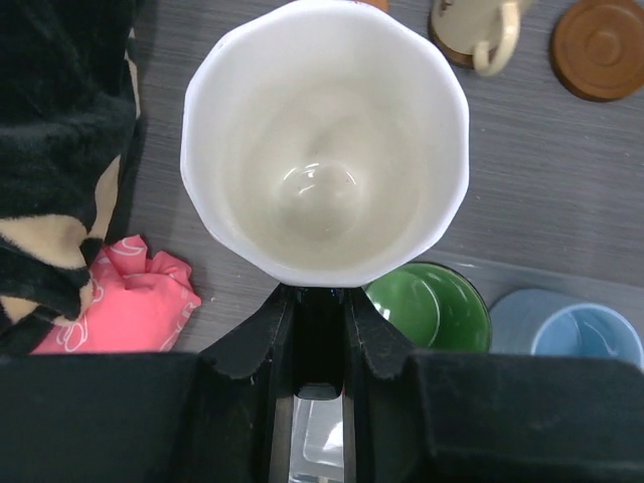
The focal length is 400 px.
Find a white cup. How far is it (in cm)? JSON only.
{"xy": [325, 168], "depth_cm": 14.1}
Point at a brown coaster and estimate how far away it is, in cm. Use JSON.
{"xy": [598, 35], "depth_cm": 40.5}
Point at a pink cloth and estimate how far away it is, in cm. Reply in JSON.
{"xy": [142, 307], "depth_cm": 33.2}
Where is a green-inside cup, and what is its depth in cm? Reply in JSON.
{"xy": [464, 319], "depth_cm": 31.1}
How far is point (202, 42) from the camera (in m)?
0.41
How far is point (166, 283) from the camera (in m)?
0.35
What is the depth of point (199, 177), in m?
0.11
